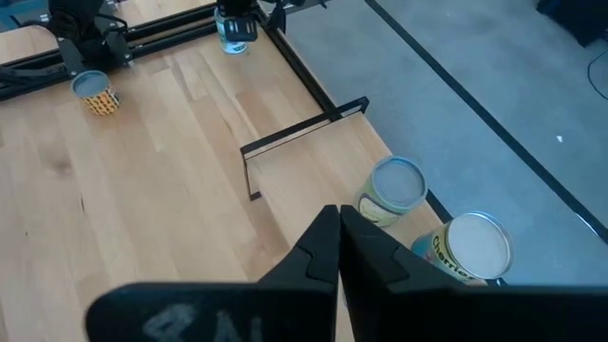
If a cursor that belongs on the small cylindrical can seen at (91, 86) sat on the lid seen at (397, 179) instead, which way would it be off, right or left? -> right
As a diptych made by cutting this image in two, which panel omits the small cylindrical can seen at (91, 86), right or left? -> right
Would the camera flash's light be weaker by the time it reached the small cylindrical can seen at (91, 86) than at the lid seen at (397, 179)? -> yes
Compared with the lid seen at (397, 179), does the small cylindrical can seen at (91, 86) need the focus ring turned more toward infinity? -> yes
